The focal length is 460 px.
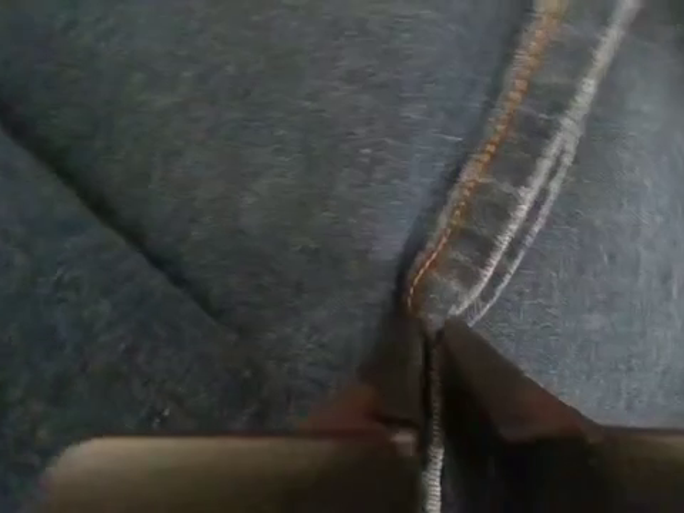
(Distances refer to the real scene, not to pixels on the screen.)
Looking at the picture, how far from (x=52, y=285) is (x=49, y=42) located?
0.051m

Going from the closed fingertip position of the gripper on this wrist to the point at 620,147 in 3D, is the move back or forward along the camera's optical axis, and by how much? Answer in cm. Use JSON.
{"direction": "forward", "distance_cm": 3.0}

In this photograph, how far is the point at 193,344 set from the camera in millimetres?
102

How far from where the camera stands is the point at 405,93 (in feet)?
0.390

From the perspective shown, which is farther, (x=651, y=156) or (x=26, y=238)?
(x=651, y=156)

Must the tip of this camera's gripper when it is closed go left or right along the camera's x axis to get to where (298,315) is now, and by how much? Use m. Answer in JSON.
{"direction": "left", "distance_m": 0.029}

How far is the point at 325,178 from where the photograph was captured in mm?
112

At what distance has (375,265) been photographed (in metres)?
0.112

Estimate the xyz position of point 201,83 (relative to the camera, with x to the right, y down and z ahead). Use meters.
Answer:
(-0.032, -0.039, 0.107)

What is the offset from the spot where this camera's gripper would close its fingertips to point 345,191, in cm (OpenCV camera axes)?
(-1.8, -3.5, 0.4)

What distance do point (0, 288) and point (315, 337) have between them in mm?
64

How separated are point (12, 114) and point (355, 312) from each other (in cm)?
8.4

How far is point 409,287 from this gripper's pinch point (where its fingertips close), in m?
0.013

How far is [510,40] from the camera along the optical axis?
0.129m

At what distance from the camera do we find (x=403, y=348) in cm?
8.4

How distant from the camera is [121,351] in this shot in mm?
99

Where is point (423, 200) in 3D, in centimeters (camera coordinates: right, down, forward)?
(2.1, -1.5, 11.8)

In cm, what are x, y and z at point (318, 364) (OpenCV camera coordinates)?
(-0.5, 2.5, 10.6)

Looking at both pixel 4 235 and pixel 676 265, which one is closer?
pixel 4 235

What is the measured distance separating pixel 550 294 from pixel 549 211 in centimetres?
2.4

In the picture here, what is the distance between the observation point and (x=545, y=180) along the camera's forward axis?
0.419ft

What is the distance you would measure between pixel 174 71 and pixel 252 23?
22 millimetres

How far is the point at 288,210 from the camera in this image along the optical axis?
4.28 inches

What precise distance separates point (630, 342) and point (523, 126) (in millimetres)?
75
